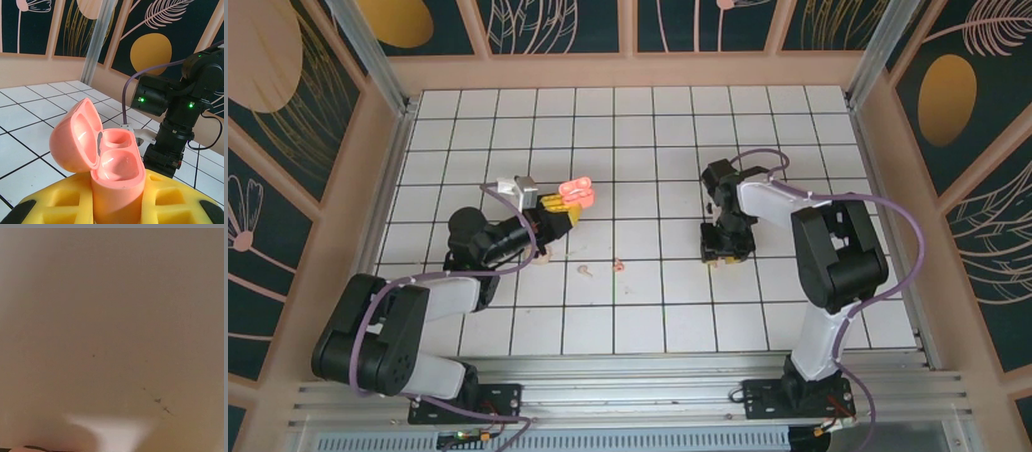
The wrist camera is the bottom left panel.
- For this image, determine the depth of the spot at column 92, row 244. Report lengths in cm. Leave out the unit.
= 6.2
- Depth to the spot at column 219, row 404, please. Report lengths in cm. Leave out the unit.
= 8.0
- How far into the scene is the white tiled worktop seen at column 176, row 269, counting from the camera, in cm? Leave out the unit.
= 6.5
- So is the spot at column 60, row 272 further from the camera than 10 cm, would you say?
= No
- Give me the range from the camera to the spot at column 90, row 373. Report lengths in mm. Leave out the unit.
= 75
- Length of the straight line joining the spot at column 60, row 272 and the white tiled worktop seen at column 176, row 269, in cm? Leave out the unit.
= 2.1
